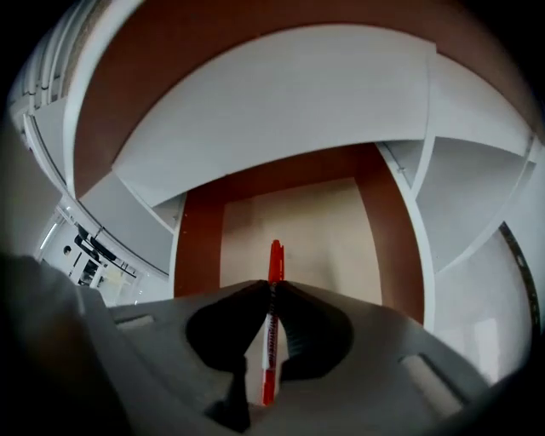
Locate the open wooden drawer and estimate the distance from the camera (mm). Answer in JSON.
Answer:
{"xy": [298, 229], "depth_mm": 224}

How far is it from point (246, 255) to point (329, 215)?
0.17 metres

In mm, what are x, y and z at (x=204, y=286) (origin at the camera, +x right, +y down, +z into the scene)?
(-121, 123, 199)

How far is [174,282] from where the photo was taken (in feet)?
0.48

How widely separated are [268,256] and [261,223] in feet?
0.21

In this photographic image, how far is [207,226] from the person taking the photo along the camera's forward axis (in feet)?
0.77

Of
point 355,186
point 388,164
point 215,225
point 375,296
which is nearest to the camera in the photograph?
point 388,164

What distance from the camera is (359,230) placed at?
18.9 centimetres

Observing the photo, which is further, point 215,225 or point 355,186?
point 215,225

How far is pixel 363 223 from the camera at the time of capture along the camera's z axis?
0.622ft

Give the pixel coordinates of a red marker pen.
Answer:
[270, 333]

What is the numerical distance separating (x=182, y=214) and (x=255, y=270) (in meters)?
0.16

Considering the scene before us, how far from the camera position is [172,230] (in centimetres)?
17.8

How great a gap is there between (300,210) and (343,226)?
82mm

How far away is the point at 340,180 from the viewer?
22.6 centimetres

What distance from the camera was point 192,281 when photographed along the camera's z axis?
6.96 inches

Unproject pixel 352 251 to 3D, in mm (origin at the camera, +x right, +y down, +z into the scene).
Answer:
(127, 55, 183)

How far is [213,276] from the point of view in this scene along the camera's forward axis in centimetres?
22.3

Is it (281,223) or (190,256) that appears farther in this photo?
(281,223)
